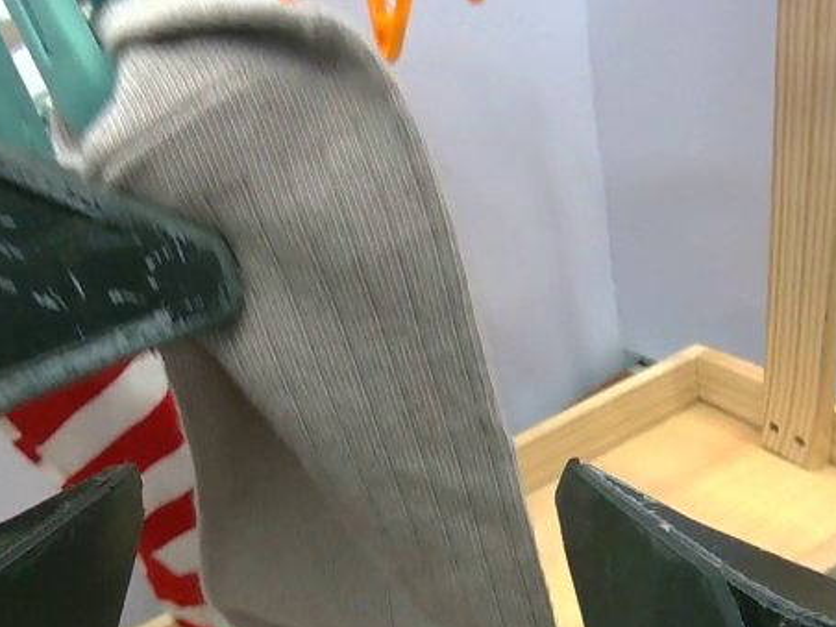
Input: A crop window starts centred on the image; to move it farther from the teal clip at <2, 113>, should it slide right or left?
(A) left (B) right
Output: (B)
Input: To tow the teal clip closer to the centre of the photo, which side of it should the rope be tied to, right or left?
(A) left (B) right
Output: (B)
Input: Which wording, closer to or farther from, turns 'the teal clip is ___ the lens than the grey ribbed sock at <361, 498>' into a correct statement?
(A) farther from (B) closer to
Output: (A)
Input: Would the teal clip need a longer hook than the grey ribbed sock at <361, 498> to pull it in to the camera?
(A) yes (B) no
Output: (A)
